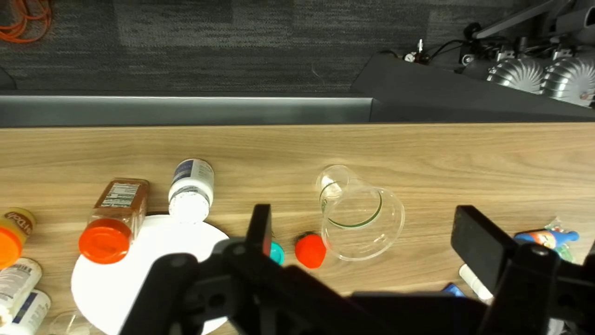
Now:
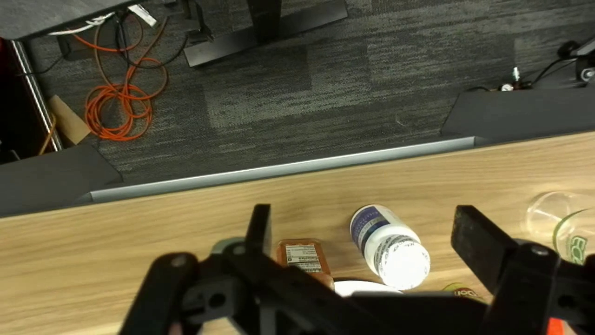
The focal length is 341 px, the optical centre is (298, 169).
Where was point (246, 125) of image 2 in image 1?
[160, 48]
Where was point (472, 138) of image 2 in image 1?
[370, 100]
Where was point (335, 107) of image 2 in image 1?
[255, 46]
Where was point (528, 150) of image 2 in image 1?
[322, 132]
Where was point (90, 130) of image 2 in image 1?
out of view
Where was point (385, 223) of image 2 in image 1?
[187, 175]
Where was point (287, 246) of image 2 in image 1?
[115, 184]
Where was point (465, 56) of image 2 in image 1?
[384, 18]
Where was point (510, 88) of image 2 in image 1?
[412, 59]
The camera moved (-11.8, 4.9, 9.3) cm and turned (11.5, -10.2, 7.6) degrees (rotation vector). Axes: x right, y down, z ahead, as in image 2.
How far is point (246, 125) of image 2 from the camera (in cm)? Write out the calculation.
Match in image 1: (160, 48)
Lens distortion: small
Corrected for the turn = (160, 48) rotated by (-11.5, 10.2, -7.6) degrees = (222, 139)
Shift in x = 222 - 246 = -24 px
Pixels from centre = 222 - 298 = -76 px
Depth = (focal length * move right - pixels from centre * move ahead) / shift = (341 * (-11.8) - (-76) * 9.3) / (-24) = (-4023.8 - (-706.8)) / (-24) = -3317 / (-24) = 138.2 cm
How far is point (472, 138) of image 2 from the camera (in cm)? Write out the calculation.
Match in image 1: (370, 100)
Lens distortion: small
Corrected for the turn = (370, 100) rotated by (-11.5, 10.2, -7.6) degrees = (428, 154)
Shift in x = 428 - 472 = -44 px
Pixels from centre = 428 - 298 = 130 px
Depth = (focal length * move right - pixels from centre * move ahead) / shift = (341 * (-11.8) - 130 * 9.3) / (-44) = (-4023.8 - 1209) / (-44) = -5232.8 / (-44) = 118.9 cm
